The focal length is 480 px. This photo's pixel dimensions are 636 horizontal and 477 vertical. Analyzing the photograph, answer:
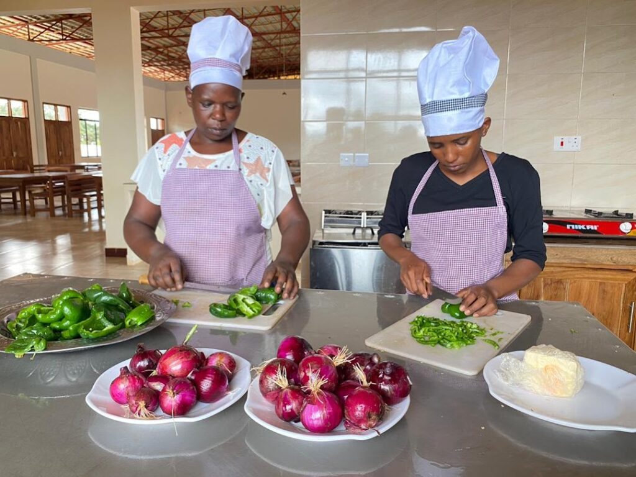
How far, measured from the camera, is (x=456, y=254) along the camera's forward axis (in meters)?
1.92

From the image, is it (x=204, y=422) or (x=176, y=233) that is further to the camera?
(x=176, y=233)

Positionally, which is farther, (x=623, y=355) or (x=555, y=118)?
(x=555, y=118)

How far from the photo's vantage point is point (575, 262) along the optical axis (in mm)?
2947

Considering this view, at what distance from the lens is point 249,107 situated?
17.4m

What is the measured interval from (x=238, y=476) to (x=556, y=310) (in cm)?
125

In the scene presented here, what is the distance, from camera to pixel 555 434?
87cm

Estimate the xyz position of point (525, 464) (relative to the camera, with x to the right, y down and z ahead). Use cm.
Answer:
(34, 37, 78)

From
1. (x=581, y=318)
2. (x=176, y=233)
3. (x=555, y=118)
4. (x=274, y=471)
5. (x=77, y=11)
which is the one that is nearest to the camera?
(x=274, y=471)

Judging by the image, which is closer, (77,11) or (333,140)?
(333,140)

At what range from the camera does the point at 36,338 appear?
115cm

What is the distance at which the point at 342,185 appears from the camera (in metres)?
3.76

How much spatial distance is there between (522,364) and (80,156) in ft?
56.5

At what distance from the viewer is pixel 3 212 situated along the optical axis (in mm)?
10867

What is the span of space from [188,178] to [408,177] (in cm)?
89

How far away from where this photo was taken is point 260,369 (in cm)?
91

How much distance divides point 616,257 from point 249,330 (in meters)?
2.53

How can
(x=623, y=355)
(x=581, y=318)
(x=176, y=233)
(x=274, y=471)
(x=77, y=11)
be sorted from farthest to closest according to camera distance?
(x=77, y=11), (x=176, y=233), (x=581, y=318), (x=623, y=355), (x=274, y=471)

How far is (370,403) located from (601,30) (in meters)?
3.59

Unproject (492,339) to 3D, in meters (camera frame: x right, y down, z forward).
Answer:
(0.48, 0.28, 1.31)

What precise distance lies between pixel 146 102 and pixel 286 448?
687 inches

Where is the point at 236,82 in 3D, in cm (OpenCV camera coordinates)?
(-30, -58, 178)

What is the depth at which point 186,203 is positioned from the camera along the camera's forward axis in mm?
1871
